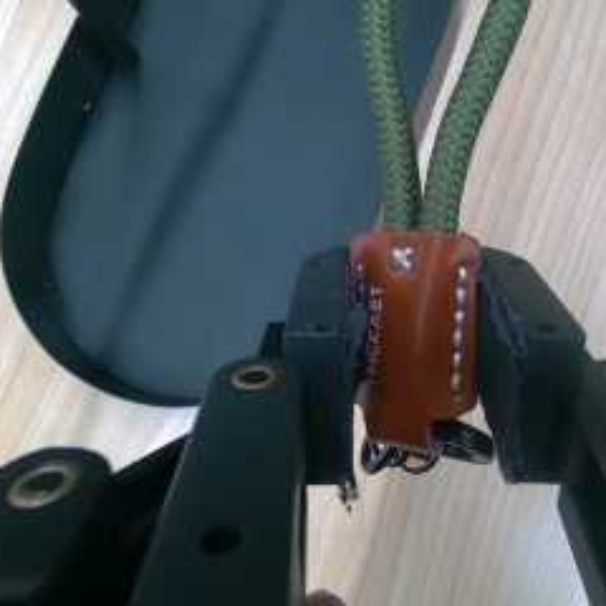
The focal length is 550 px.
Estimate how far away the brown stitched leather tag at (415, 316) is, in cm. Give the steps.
Physical span ≈ 3.8 cm
Edges: (415, 233), (415, 450)
Span in pixels = 450 - 233 = 217 px
Depth = focal length × physical span / span in pixels = 550 × 3.8 / 217 = 9.6 cm
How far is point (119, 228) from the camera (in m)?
0.26
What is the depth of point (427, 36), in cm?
27.0
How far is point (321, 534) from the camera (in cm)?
24.9
